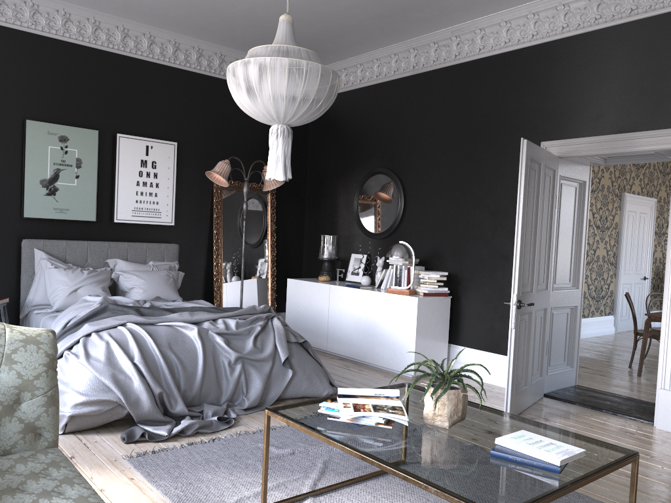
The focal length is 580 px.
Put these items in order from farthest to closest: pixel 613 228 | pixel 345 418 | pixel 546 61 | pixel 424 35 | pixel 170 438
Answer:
1. pixel 613 228
2. pixel 424 35
3. pixel 546 61
4. pixel 170 438
5. pixel 345 418

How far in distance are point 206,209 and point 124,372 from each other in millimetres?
3784

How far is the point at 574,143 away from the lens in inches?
217

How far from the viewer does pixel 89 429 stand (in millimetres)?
4201

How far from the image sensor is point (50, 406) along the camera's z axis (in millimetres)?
2760

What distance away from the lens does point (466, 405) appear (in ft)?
9.52

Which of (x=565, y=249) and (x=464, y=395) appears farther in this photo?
(x=565, y=249)

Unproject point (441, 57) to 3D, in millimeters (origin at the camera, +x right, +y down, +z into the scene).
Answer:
(1228, -2390, 6742)

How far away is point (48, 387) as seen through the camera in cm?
276

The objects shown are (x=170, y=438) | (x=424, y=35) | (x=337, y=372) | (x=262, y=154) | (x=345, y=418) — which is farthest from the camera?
(x=262, y=154)

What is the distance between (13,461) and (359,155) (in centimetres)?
610

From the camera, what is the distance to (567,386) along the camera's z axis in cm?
613

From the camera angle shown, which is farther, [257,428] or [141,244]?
[141,244]

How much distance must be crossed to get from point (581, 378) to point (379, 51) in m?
4.69

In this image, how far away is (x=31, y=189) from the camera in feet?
20.7

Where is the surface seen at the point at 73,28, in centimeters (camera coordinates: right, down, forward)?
(-293, -262, 648)

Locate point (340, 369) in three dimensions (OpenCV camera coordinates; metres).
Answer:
(0.06, 1.20, 6.56)

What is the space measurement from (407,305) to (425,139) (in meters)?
2.09

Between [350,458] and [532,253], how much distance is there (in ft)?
8.30

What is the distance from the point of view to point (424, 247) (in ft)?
22.9

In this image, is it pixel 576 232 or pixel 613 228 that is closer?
pixel 576 232

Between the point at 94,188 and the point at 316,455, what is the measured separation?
4.46 meters

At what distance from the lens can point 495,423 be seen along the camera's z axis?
2.98m
